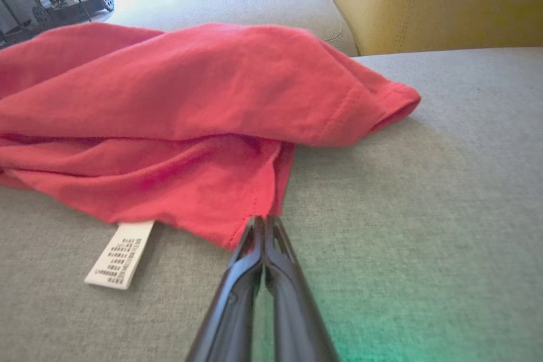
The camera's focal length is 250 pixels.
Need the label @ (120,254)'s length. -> 34 mm
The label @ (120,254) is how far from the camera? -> 133 mm
